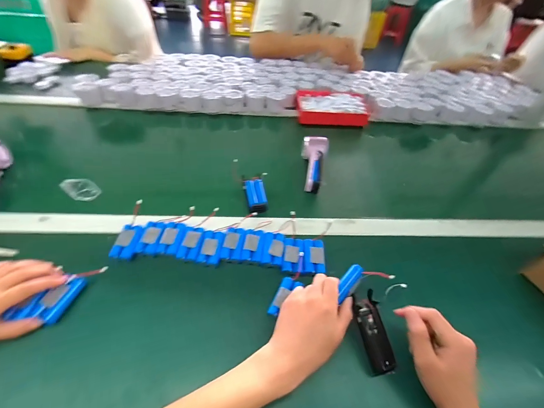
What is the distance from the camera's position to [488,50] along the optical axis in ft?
4.34

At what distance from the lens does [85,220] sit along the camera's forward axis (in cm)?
52.4

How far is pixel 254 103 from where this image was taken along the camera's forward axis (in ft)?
2.56

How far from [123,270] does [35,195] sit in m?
0.97

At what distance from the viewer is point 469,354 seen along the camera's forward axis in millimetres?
303

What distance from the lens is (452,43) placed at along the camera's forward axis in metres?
1.14

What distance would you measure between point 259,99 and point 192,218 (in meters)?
0.47

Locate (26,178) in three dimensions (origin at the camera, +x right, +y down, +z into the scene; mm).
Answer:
(-979, -102, 1015)

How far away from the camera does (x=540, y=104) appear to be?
1.02 meters

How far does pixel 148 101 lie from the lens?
0.75 metres

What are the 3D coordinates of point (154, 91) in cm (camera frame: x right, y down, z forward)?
(-34.5, -33.2, 74.7)

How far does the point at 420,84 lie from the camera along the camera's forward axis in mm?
904

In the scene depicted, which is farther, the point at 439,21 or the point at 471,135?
the point at 439,21

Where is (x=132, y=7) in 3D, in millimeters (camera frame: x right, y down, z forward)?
(-500, -706, 911)

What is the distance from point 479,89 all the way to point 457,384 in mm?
1068

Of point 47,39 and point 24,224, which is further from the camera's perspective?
point 47,39

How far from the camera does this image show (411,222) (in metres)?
0.54

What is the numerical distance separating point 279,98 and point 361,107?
0.26 m

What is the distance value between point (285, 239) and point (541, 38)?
206.3cm

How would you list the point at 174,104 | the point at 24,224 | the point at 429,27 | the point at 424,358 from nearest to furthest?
1. the point at 424,358
2. the point at 24,224
3. the point at 174,104
4. the point at 429,27

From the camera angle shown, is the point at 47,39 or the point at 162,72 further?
the point at 47,39

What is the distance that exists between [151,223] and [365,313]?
0.39 metres

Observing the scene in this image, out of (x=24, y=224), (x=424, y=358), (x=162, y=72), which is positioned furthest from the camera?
(x=162, y=72)
